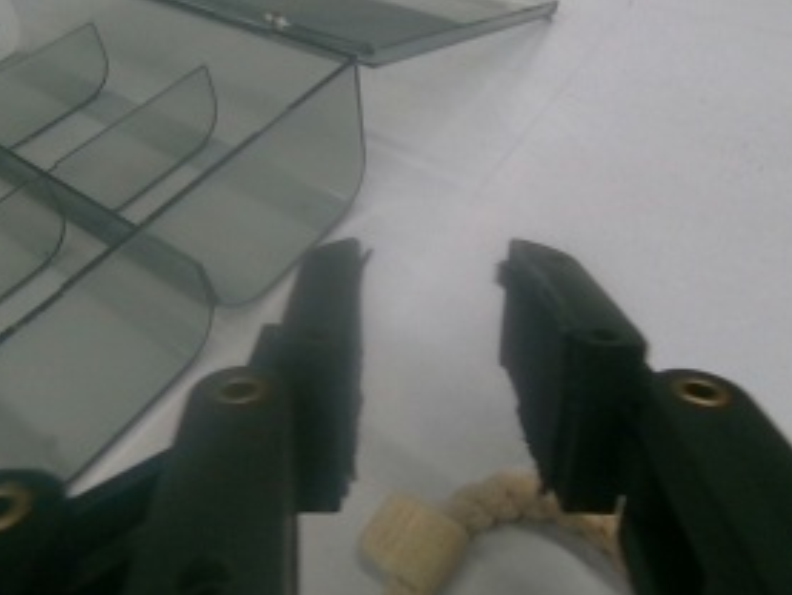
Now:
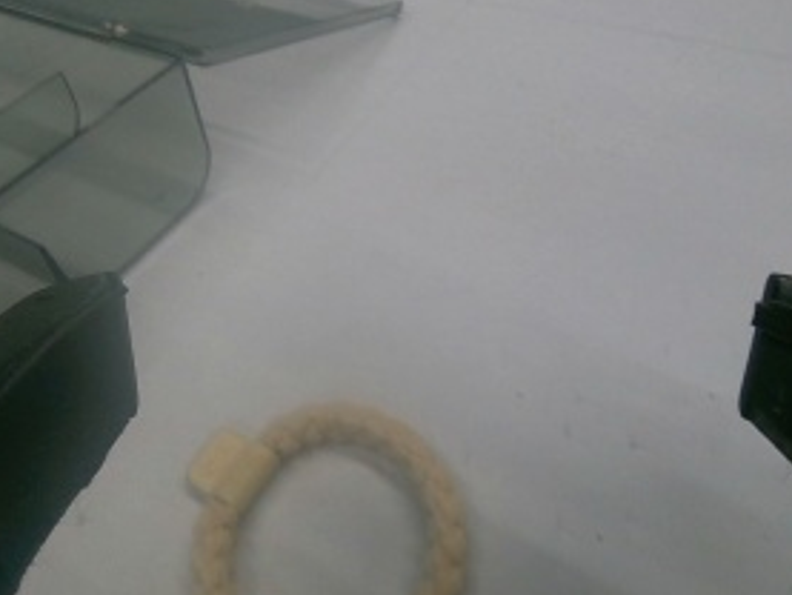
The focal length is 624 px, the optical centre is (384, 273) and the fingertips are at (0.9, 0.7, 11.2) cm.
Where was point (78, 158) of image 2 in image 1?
[239, 168]
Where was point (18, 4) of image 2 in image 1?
out of view
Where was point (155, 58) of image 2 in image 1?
[323, 56]
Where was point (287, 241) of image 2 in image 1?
[452, 269]
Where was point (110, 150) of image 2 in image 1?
[269, 159]
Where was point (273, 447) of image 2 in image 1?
[461, 522]
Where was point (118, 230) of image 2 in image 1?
[268, 246]
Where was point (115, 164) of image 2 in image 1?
[272, 174]
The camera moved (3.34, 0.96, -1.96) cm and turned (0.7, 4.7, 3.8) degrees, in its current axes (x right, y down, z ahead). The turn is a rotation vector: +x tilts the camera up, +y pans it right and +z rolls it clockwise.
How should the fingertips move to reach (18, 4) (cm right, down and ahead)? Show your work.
In image 1: out of view, so can't triangulate
Estimated depth ≈ 19.6 cm
Right of the camera ≈ -11.6 cm
Down from the camera ≈ -8.6 cm
From the fingertips = (right, down, depth) − fingertips = (-11.6, -8.6, 19.6) − (0.9, 0.7, 11.2) = (-12.5, -9.3, 8.4) cm
Between the fingers? no
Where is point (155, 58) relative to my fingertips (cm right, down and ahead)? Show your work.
In image 1: (323, 56)
Lens distortion: small
Corrected for the turn = (323, 56) rotated by (-0.7, -4.7, -3.8) degrees = (257, 68)
Shift in x = 257 − 155 = 102 px
Pixels from centre = 257 − 384 = -127 px
Depth = (focal length × move right − pixels from centre × move ahead) ÷ shift = (624 × 3.34 − (-127) × (-1.96)) ÷ 102 = (2084.16 − 248.92) ÷ 102 = 1835.24 ÷ 102 = 18.0 cm
Right of the camera = (x − centre x) × depth ÷ focal length = (155 − 384) × 18.0 ÷ 624 = -6.6 cm
Down from the camera = (y − centre y) × depth ÷ focal length = (58 − 273) × 18.0 ÷ 624 = -6.2 cm
From the fingertips = (right, down, depth) − fingertips = (-6.6, -6.2, 18.0) − (0.9, 0.7, 11.2) = (-7.5, -6.9, 6.8) cm
Between the fingers? no
